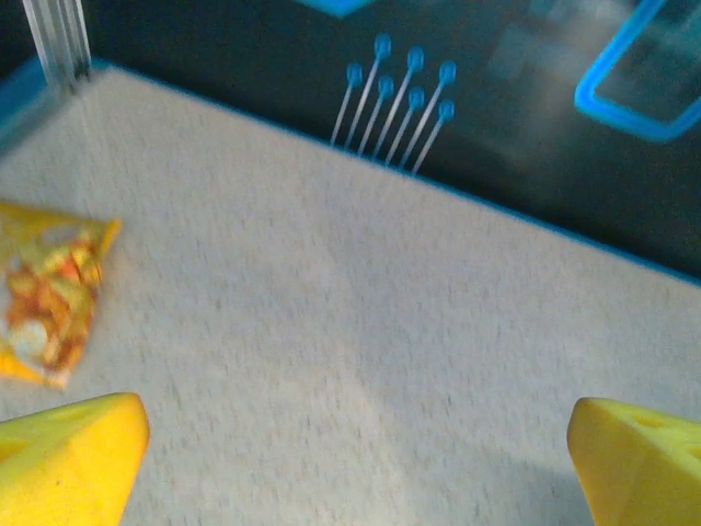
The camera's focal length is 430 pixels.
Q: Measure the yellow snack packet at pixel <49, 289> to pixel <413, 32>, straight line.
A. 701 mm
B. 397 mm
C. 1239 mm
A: B. 397 mm
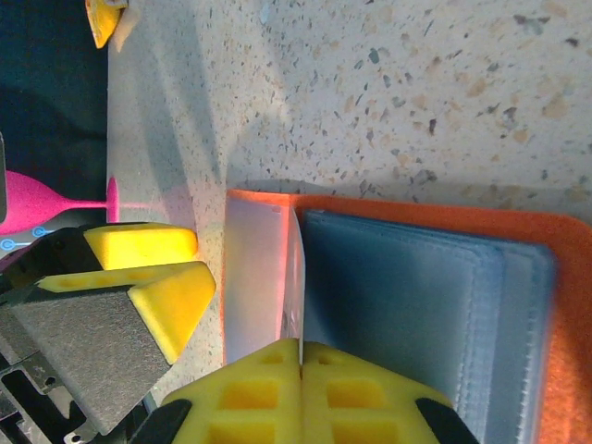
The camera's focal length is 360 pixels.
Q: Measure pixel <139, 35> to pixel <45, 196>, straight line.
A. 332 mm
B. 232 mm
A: B. 232 mm
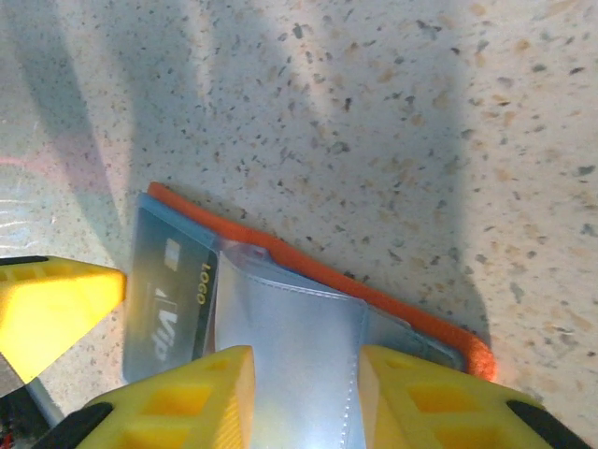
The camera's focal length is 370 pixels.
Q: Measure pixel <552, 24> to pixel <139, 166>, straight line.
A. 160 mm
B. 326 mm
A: A. 160 mm
